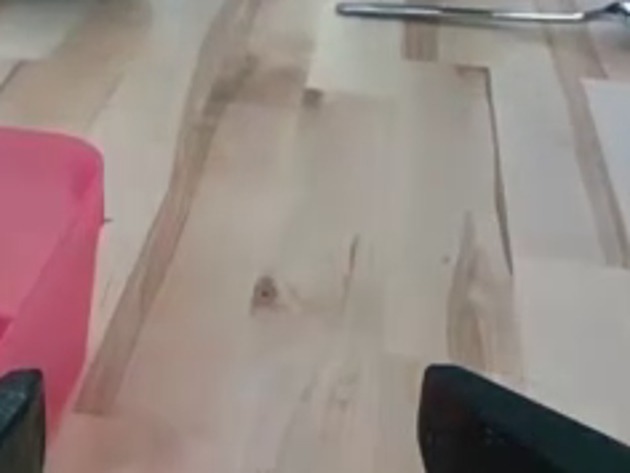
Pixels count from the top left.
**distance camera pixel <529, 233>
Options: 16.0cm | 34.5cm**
34.5cm

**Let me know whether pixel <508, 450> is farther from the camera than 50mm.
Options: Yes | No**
Yes

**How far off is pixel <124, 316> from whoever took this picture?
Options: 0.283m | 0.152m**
0.283m

